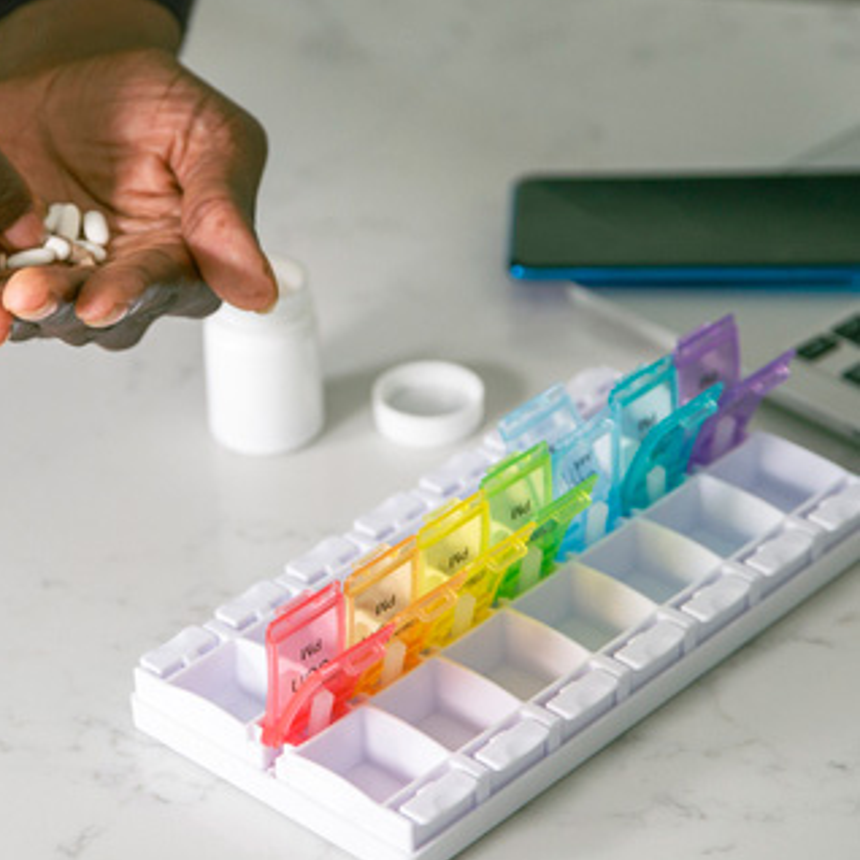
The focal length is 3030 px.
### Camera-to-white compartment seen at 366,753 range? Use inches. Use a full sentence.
The scene depth at the white compartment seen at 366,753 is 35.3 inches.

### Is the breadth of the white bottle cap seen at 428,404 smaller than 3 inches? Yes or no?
yes

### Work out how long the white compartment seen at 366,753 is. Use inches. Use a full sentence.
Lengthwise, the white compartment seen at 366,753 comes in at around 2.0 inches.

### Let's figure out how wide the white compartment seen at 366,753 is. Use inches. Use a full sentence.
To grasp the white compartment seen at 366,753, the gripper must open about 1.1 inches.

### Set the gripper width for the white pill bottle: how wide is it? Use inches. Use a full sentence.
Width-wise, the white pill bottle comes in at 1.6 inches.

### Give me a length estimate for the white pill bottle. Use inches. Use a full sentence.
Based on the photo, the length of the white pill bottle is estimated at 2.7 inches.

